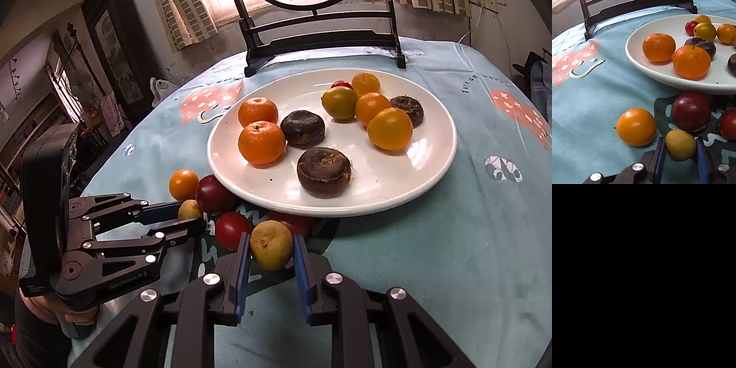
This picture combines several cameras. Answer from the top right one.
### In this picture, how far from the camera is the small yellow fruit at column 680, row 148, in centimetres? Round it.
11 centimetres

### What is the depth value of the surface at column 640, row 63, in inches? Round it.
7 inches

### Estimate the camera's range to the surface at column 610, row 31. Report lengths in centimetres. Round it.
35 centimetres

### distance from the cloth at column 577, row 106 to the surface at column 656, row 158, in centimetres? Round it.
15 centimetres

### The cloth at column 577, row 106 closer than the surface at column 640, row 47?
yes

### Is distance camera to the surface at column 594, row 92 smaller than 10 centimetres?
no

